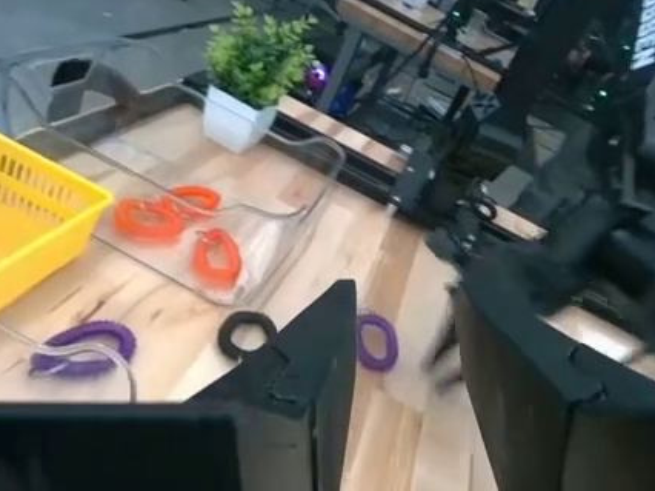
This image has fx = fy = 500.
Using top-left origin pixel coordinates, which of the orange spring keychain near x=216, y=276 or the purple keychain near x=380, y=365 has the minimum vertical coordinate? Format: JSON
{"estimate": "the orange spring keychain"}
If the gripper were lined up over the purple keychain near x=380, y=365 but meant to reach the orange spring keychain near x=216, y=276, which way should it shift in the image, left or right? Format: JSON
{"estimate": "left"}
Copying the photo's arrangement of the orange spring keychain near x=216, y=276 and the purple keychain near x=380, y=365 onto a shelf, which side would the orange spring keychain near x=216, y=276 occupy, left or right? Format: JSON
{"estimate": "left"}
A graduated filter darkens the photo progressively toward its bottom edge. Which of the purple keychain near x=380, y=365 or the orange spring keychain near x=216, y=276 gets darkened more? Format: JSON
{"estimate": "the purple keychain"}
